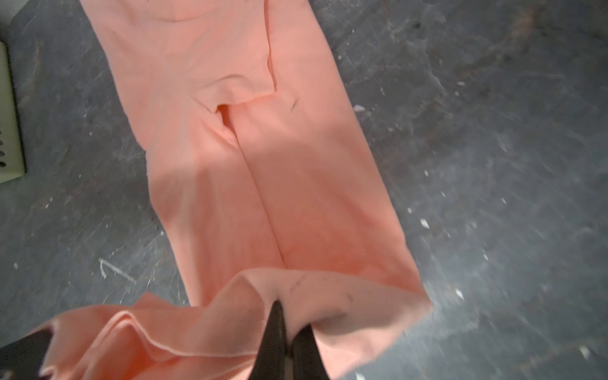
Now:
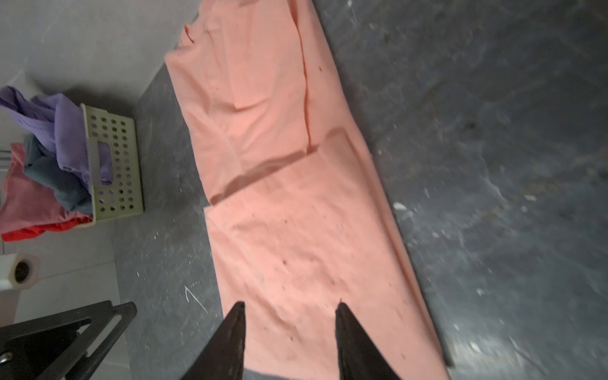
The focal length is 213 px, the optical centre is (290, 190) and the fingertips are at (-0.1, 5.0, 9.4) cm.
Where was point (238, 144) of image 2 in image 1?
[180, 62]
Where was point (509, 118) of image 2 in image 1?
[444, 17]
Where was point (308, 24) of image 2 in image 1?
out of view
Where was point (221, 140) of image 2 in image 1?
[156, 62]
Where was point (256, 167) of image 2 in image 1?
[205, 87]
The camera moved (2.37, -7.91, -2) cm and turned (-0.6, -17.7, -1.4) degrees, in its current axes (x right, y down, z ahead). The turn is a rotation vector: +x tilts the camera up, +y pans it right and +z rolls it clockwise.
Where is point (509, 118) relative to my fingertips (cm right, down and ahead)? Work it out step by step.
In image 1: (444, 17)
Lens distortion: small
With the camera's turn undone = (444, 17) rotated by (0.6, 17.7, 1.4) degrees = (588, -46)
Shift in y = -46 - 118 = -164 px
Pixels from centre = -46 - 190 = -236 px
Depth = (focal length * move down - pixels from centre * move ahead) / shift = (213 * (-7.91) - (-236) * (-2)) / (-164) = (-1684.83 - 472) / (-164) = -2156.83 / (-164) = 13.2 cm
Right of the camera: about 13.6 cm
Down from the camera: about -4.1 cm
From the fingertips = (right, down, depth) - fingertips = (13.6, -4.1, 13.2) - (-0.1, 5.0, 9.4) = (13.7, -9.1, 3.8) cm
If I closed now, would that point be between the fingertips? no
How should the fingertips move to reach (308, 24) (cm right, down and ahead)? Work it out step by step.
In image 1: out of view, so can't triangulate
Estimated depth: about 21.1 cm
Right of the camera: about 1.9 cm
Down from the camera: about -15.4 cm
From the fingertips = (right, down, depth) - fingertips = (1.9, -15.4, 21.1) - (-0.1, 5.0, 9.4) = (2.0, -20.4, 11.7) cm
If I closed now, would that point be between the fingertips? no
